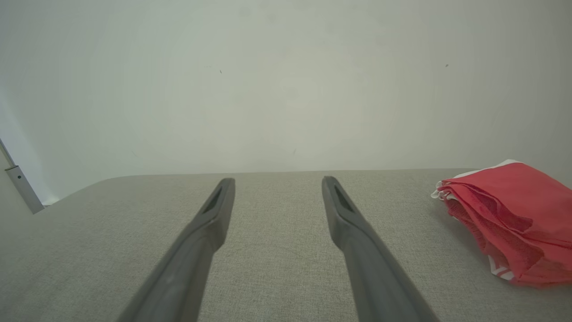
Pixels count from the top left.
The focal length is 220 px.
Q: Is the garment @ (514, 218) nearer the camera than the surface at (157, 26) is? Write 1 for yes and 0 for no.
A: 1
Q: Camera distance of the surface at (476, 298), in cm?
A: 20.3 cm.
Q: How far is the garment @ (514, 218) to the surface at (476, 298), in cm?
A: 8.7 cm.
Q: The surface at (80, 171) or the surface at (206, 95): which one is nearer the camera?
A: The surface at (206, 95).
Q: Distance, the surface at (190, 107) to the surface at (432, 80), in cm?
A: 67.0 cm.
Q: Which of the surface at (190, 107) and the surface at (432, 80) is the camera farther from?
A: The surface at (190, 107).
